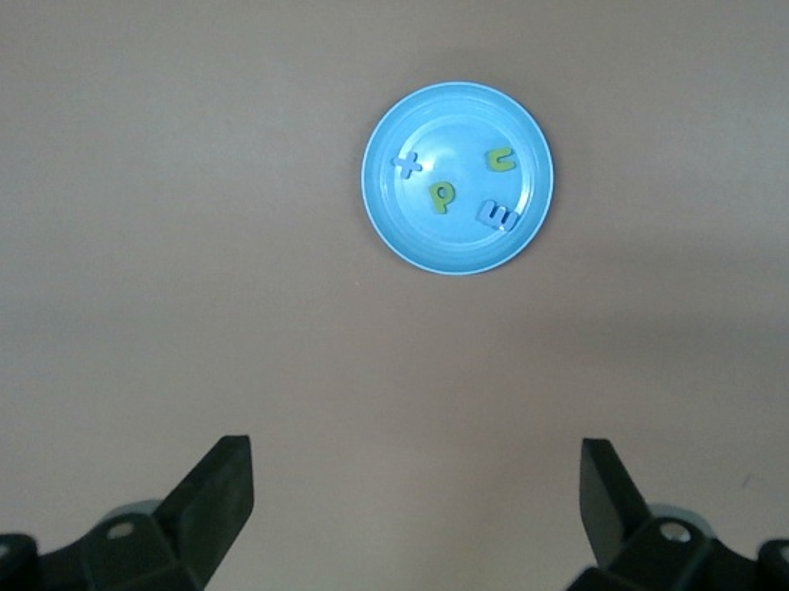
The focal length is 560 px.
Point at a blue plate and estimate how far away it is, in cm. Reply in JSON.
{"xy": [457, 160], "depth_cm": 59.6}
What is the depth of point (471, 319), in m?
0.621
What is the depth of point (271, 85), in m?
0.597
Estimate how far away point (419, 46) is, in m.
0.587
